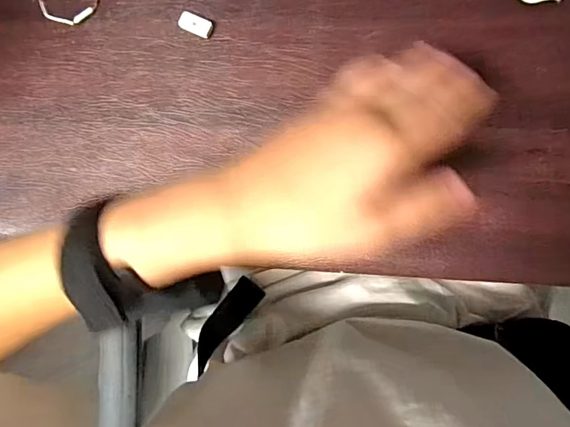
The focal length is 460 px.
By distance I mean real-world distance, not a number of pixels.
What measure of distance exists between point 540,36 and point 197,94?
25.2cm

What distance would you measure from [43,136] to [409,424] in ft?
1.105

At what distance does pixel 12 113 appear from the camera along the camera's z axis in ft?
1.200

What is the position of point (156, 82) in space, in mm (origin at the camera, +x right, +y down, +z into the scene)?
(-101, -104, 351)

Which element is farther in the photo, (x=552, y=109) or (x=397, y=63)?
(x=552, y=109)

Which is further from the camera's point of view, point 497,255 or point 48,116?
point 48,116

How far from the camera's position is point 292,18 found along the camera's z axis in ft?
1.107

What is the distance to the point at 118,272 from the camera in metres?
0.223

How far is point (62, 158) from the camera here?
1.184 feet

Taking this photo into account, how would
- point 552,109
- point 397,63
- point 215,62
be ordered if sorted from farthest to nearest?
1. point 215,62
2. point 552,109
3. point 397,63

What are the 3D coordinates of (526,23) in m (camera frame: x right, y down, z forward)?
(0.172, -0.137, 0.318)

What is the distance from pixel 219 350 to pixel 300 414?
0.195 meters

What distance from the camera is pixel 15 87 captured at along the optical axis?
0.365 metres

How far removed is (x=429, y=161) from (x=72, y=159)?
27.6 centimetres

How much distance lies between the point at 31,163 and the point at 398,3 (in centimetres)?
31.3

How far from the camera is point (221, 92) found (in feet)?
1.130

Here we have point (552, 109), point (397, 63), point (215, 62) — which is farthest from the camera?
point (215, 62)

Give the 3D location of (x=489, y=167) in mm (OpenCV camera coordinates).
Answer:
(143, -34, 321)

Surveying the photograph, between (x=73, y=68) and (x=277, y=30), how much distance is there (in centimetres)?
16.9

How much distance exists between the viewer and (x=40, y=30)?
0.362m

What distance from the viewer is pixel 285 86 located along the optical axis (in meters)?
0.338

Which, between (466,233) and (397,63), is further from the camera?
(466,233)

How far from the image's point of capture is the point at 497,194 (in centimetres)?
32.2
